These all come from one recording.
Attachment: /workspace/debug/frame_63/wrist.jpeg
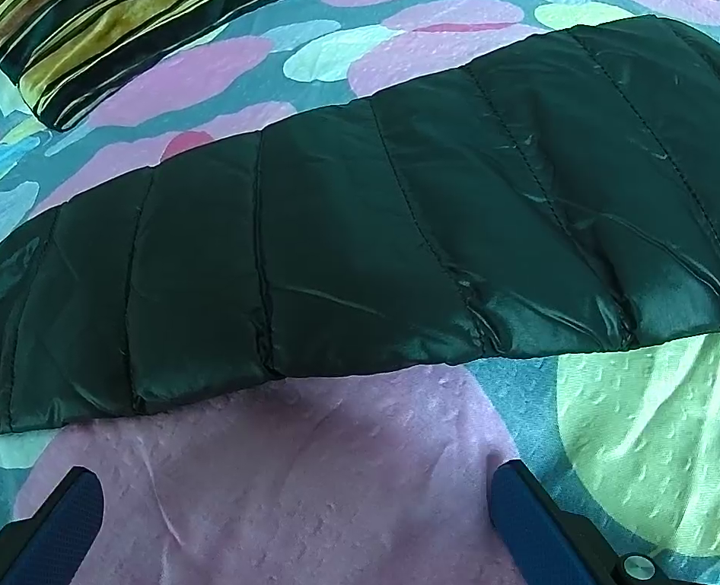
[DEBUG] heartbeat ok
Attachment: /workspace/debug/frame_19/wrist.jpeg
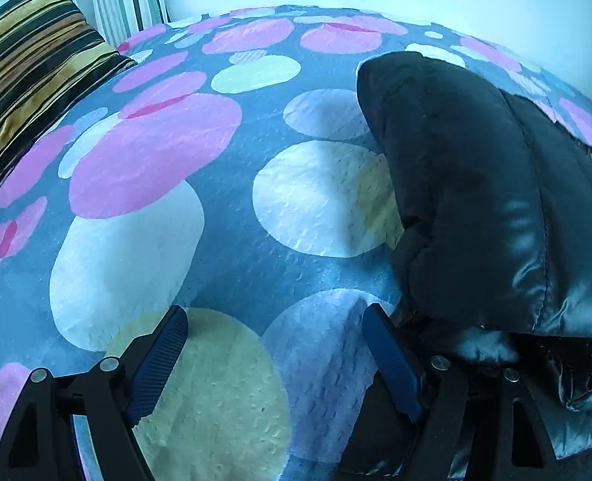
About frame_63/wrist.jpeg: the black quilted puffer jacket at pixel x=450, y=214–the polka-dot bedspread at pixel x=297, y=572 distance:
10.4cm
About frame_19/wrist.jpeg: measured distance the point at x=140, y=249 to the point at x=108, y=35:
75.8cm
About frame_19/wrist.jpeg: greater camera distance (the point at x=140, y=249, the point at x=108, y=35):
The point at x=108, y=35
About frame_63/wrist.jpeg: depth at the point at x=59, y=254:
15.4cm
